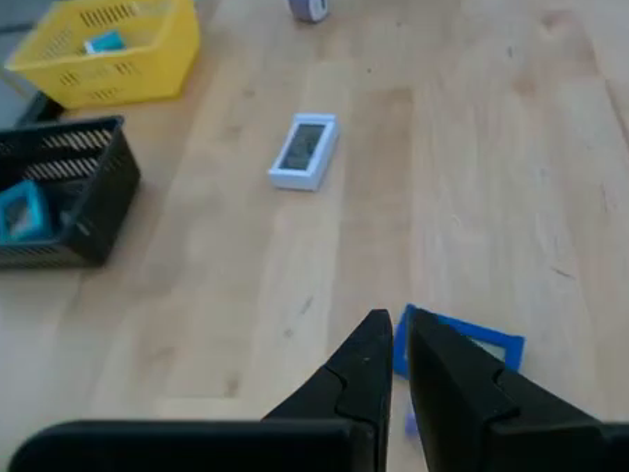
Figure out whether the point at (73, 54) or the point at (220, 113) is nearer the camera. the point at (220, 113)
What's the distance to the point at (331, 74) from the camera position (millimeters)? 397 mm
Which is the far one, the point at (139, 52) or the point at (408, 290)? the point at (139, 52)
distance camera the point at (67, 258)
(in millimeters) 319 mm
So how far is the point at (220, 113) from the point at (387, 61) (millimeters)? 152 mm
